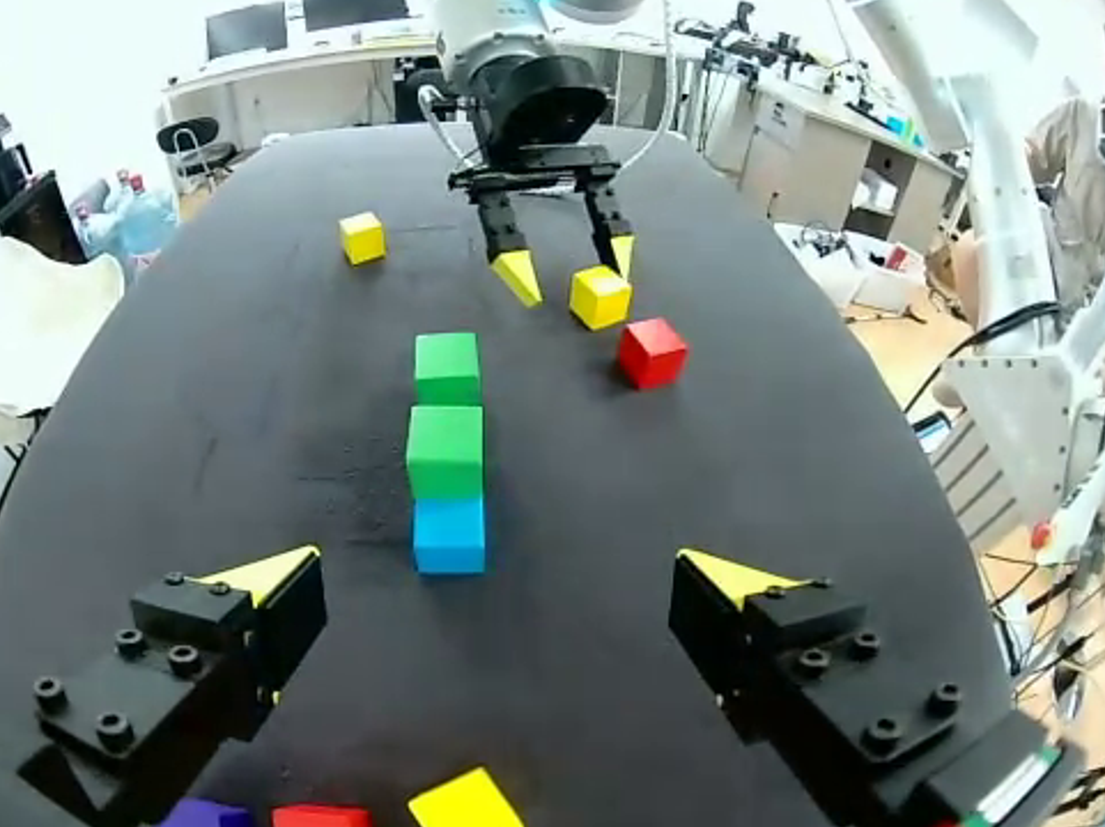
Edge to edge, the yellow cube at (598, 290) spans 0.043 meters.
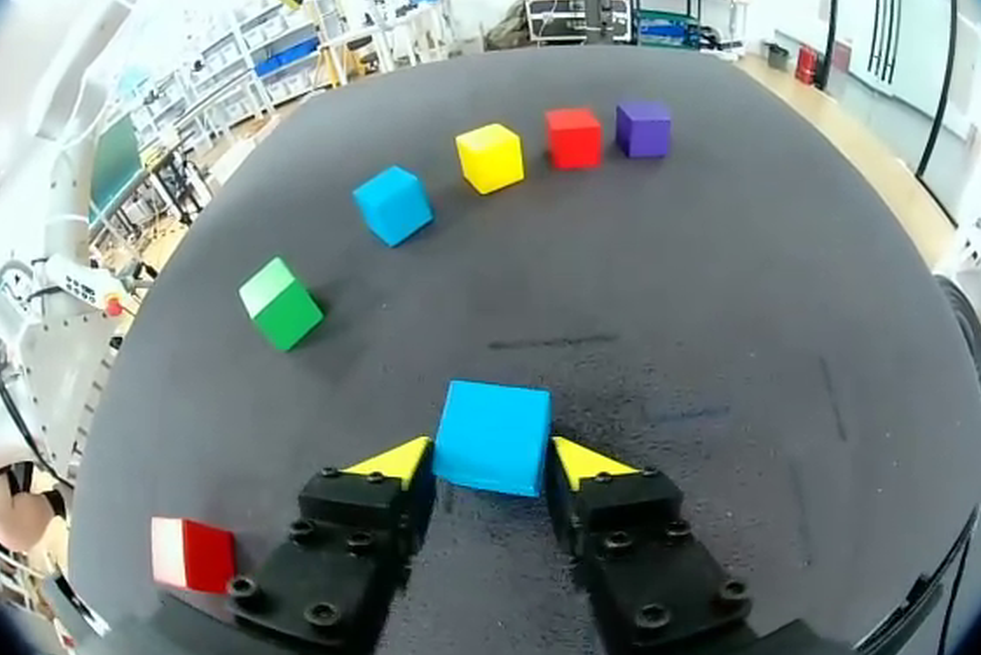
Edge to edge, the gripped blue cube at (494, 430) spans 0.031 meters.
